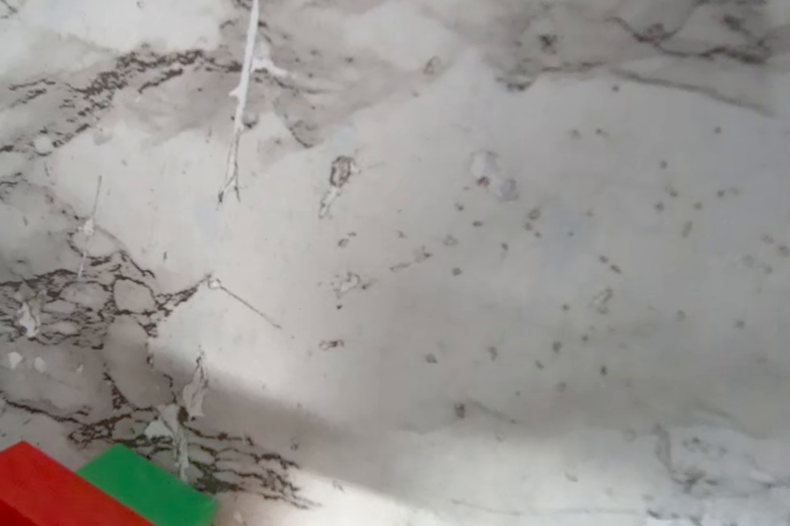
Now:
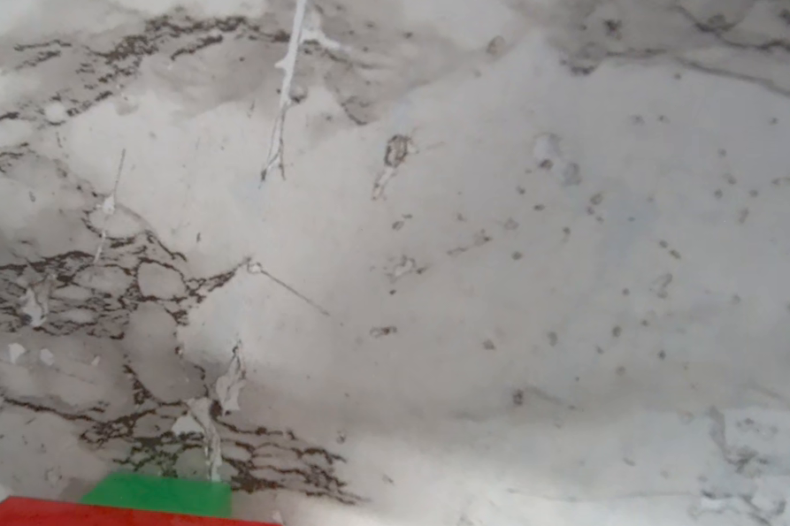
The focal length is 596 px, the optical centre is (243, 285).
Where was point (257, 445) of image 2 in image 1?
[219, 450]
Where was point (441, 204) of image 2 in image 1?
[383, 222]
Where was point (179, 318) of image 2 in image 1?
[149, 330]
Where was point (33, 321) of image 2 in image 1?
[28, 332]
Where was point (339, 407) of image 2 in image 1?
[292, 415]
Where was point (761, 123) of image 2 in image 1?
[704, 133]
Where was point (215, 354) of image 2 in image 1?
[181, 363]
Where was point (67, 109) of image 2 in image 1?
[53, 141]
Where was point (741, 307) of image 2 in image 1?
[686, 323]
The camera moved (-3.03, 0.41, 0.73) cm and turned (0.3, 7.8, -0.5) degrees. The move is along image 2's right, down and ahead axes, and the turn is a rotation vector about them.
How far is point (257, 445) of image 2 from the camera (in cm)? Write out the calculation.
Match in image 1: (219, 450)
Lens distortion: small, but non-square pixels can throw off triangulation
Depth by eye: about 14.3 cm
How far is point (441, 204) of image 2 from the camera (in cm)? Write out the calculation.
Match in image 1: (383, 222)
Lens distortion: small
Corrected for the turn = (383, 222) rotated by (-0.3, -7.8, 0.5) degrees = (300, 227)
Disparity in x = 300 - 441 = -141 px
Pixels from centre = 300 - 243 = 57 px
Depth = (focal length * move right - pixels from centre * move ahead) / disparity = (596 * (-3.03) - 57 * 0.73) / (-141) = (-1805.88 - 41.61) / (-141) = -1847.49 / (-141) = 13.1 cm
